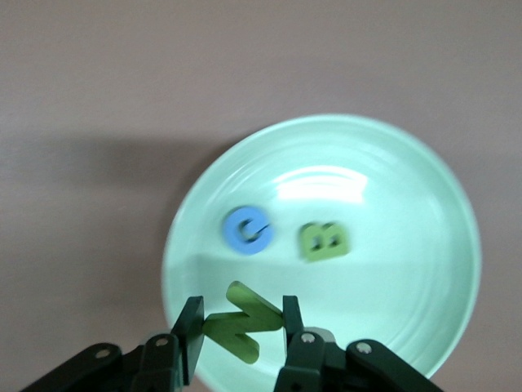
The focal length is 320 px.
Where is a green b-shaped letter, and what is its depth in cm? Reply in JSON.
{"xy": [324, 240], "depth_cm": 20.4}
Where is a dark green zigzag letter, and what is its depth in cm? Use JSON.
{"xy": [242, 321], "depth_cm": 14.1}
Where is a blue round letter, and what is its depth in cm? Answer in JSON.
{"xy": [249, 230], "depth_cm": 19.8}
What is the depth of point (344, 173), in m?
0.201
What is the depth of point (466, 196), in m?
0.220
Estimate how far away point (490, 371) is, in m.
0.235
